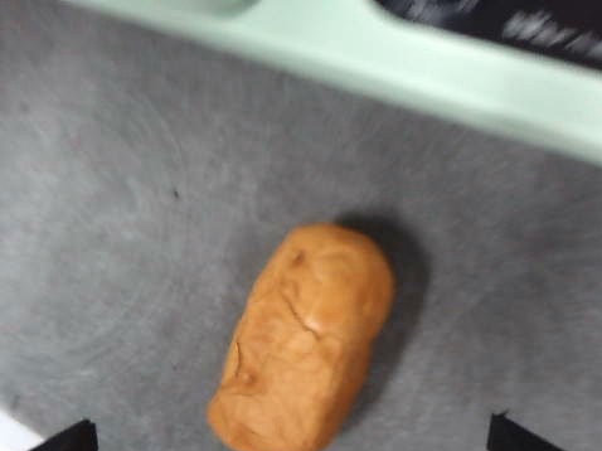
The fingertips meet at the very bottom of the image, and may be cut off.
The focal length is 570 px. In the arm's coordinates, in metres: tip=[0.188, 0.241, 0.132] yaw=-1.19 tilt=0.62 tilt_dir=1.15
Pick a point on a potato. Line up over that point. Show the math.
Potato: at (304, 344)
Spot straight below the gripper: (418, 392)
Offset right in the picture ~ -0.028 m
Offset up in the picture ~ 0.019 m
Picture right, in the arm's axes = (cos(yaw), sin(yaw)) = (cos(-1.19), sin(-1.19)) = (0.372, -0.928)
Picture up, in the arm's axes = (-sin(yaw), cos(yaw)) = (0.928, 0.372)
Move = offset right * picture right + offset up * picture up = -0.028 * (0.372, -0.928) + 0.019 * (0.928, 0.372) = (0.007, 0.033) m
Goal = tip + move = (0.188, 0.241) + (0.007, 0.033) = (0.195, 0.274) m
Distance to move = sqrt(0.007**2 + 0.033**2) = 0.034 m
Lined up already (within 0.02 m)? 0.034 >= 0.02, so no
